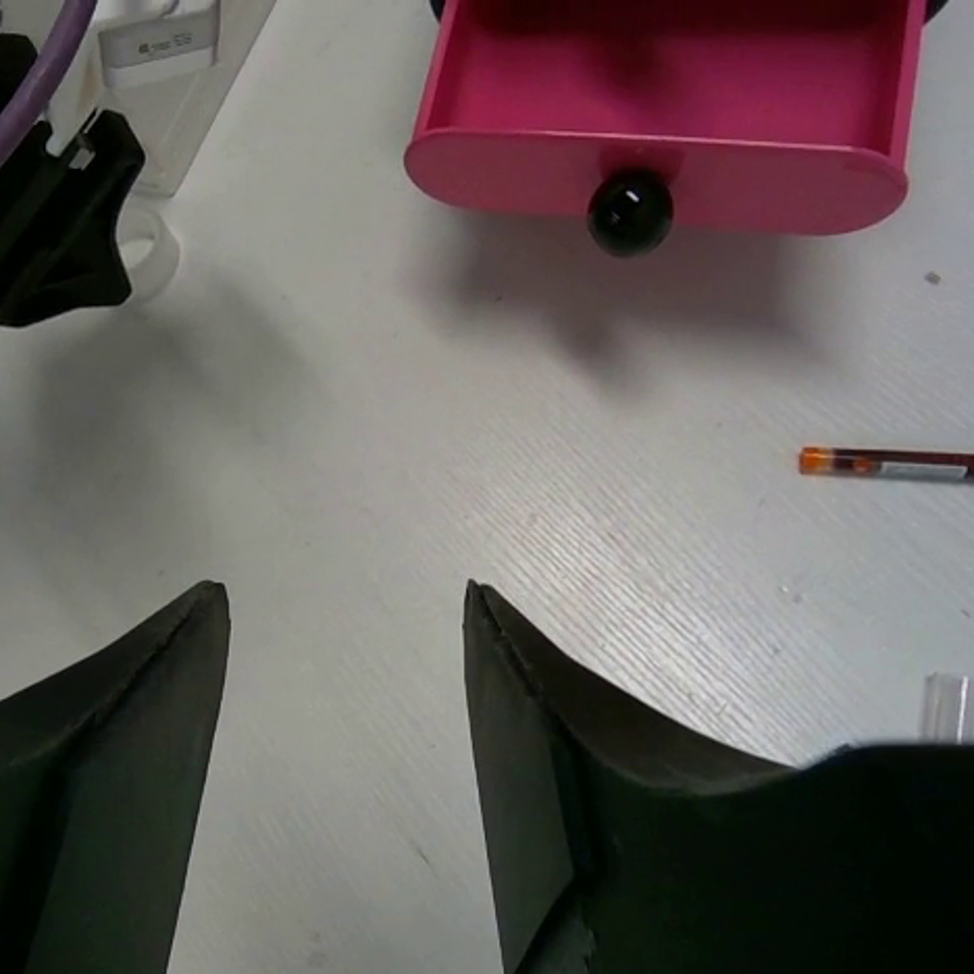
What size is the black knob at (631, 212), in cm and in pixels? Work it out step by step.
Real size ≈ 2.9 cm
Edges: (631, 171), (631, 254)
Size in pixels = 254 - 171 = 83 px
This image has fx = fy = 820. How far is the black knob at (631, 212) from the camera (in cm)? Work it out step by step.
Depth = focal length · real size / size in pixels = 820 · 2.9 / 83 = 28.7 cm
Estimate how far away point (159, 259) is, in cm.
43.5
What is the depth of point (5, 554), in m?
0.406
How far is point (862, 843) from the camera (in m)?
0.034
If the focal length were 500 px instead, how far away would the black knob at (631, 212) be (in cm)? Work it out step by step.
Depth = focal length · real size / size in pixels = 500 · 2.9 / 83 = 17.5 cm
